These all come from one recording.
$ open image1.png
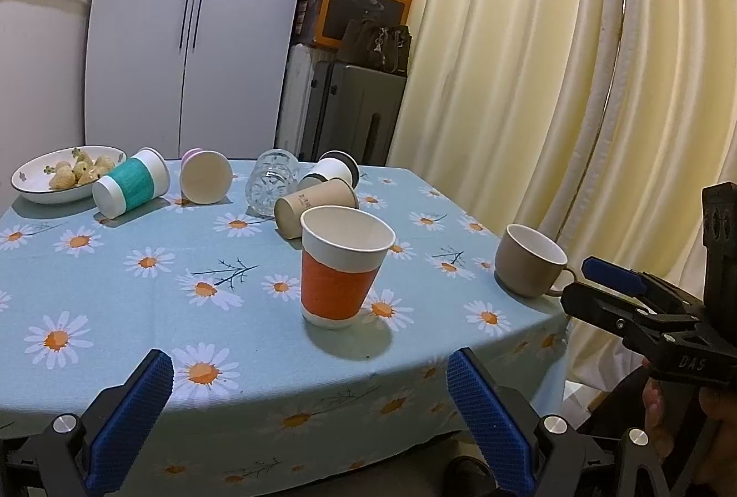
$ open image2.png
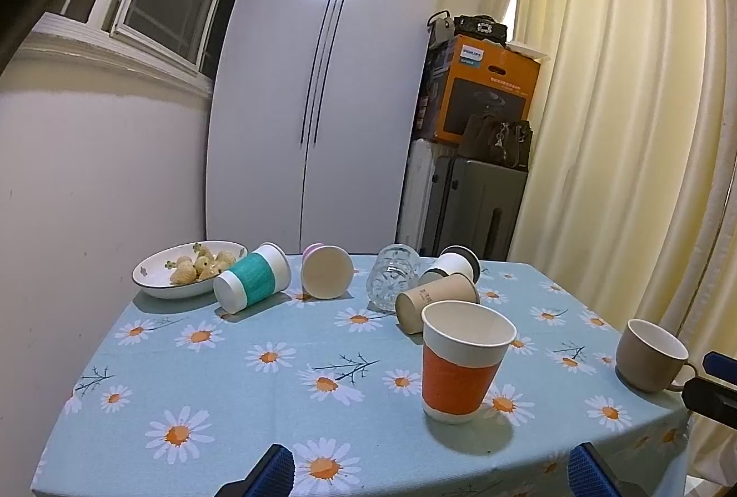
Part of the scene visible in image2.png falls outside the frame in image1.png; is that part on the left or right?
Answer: Left
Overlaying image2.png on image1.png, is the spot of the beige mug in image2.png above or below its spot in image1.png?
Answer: Below
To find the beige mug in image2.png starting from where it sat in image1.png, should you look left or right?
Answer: Right
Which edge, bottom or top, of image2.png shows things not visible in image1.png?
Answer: Top
